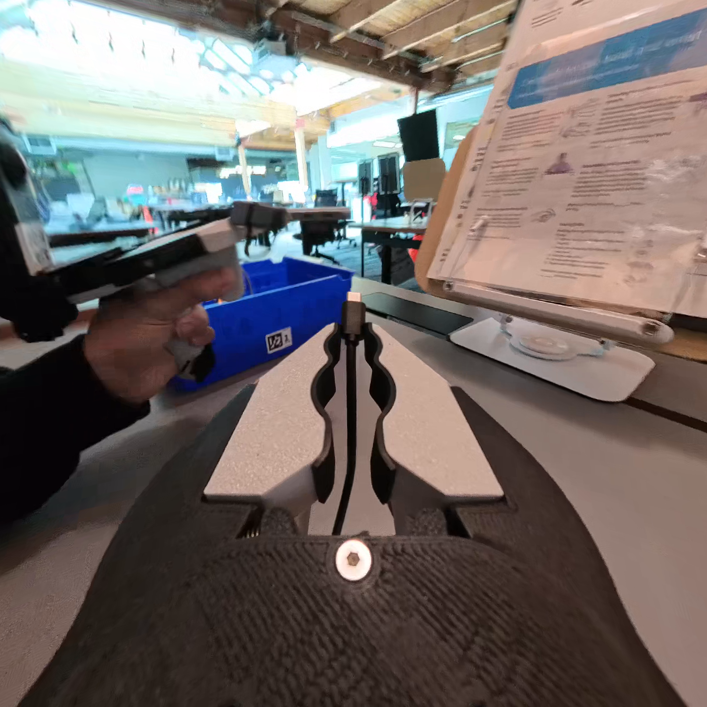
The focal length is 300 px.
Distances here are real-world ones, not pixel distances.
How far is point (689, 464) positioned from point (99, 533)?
47.3cm

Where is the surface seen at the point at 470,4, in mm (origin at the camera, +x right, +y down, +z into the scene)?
(1743, -5191, 4408)

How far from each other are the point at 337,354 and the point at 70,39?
23.090ft

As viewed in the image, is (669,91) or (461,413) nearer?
(461,413)

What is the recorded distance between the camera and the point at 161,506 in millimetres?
61

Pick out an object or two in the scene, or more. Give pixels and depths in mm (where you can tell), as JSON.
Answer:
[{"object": "hub", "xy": [260, 214], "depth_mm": 192}, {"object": "black usb-c cable", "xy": [349, 401]}, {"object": "blue bin", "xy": [291, 298], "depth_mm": 408}, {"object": "printed sheet", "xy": [573, 191], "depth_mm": 311}]

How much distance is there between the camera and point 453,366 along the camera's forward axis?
405 mm

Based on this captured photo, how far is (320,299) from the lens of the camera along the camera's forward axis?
44.7cm

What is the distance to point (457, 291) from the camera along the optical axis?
1.192 ft

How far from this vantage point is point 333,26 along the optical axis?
441.7cm

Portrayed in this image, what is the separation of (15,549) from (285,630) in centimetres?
29.5

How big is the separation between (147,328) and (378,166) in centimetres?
301.6

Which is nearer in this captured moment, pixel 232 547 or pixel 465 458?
pixel 232 547

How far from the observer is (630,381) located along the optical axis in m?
0.355

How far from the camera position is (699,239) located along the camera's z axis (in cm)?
24.9

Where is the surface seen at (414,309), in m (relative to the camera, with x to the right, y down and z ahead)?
(0.123, -0.090, 0.604)

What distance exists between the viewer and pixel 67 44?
13.563 ft

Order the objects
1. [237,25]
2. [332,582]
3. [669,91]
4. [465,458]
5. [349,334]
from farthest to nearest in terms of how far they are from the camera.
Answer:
[237,25] → [669,91] → [349,334] → [465,458] → [332,582]
